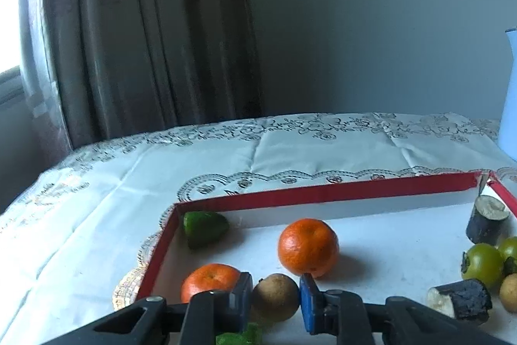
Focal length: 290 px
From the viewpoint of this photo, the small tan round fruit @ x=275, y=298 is 5 inches away.
